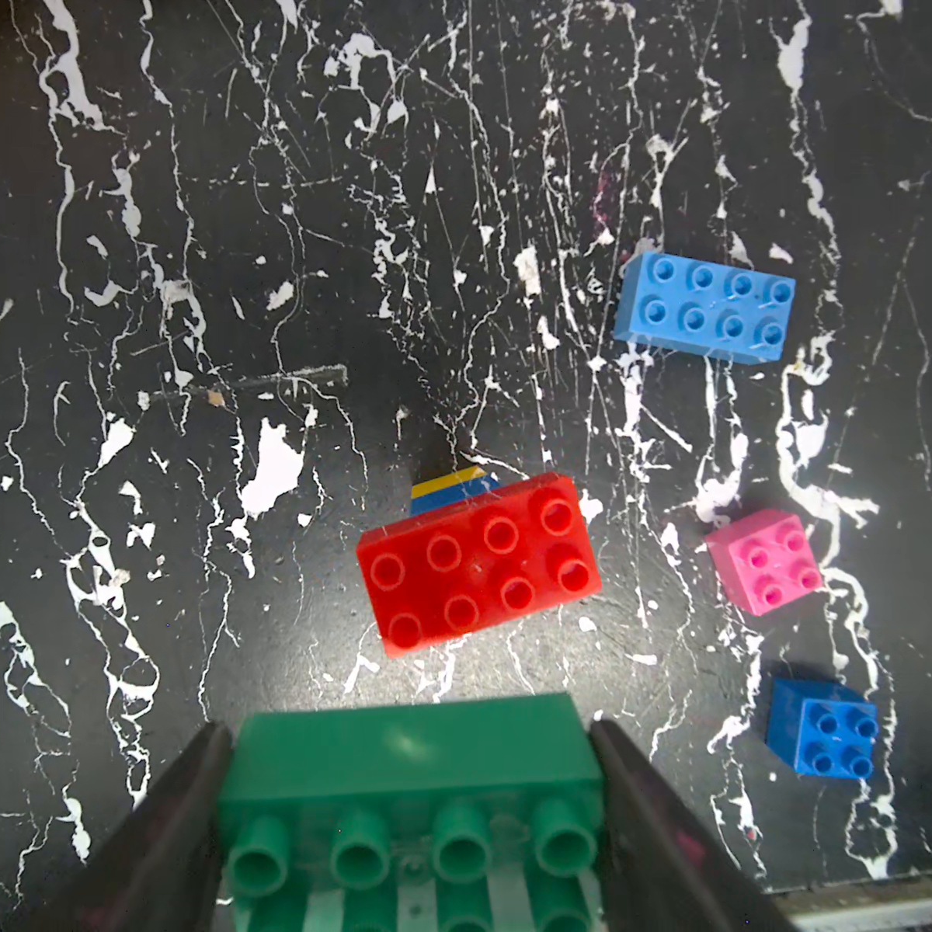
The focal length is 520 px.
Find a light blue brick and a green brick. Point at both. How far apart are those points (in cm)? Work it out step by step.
Light blue brick: pixel (704, 308), depth ≈ 21.5 cm
Green brick: pixel (368, 801), depth ≈ 8.4 cm
Offset in the image plane ≈ 16.8 cm
Depth offset = 21.5 − 8.4 = 13.1 cm
Distance = √(offset in the image plane² + depth offset²) = √(16.8² + 13.1²) = 21.3 cm
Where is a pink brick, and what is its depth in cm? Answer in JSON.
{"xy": [762, 548], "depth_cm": 21.6}
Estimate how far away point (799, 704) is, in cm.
22.6
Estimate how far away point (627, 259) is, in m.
0.23
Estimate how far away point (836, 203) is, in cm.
23.0
